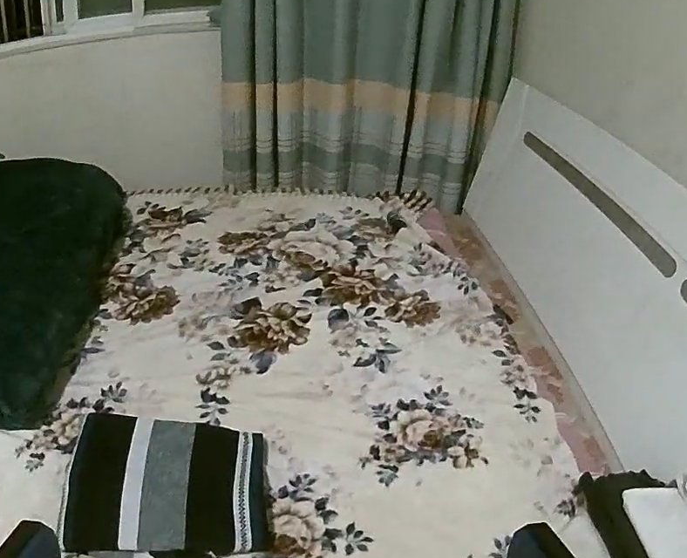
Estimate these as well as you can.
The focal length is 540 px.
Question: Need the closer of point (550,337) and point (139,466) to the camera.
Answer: point (139,466)

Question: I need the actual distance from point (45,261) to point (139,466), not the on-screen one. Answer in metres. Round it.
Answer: 0.5

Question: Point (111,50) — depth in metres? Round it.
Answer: 1.4

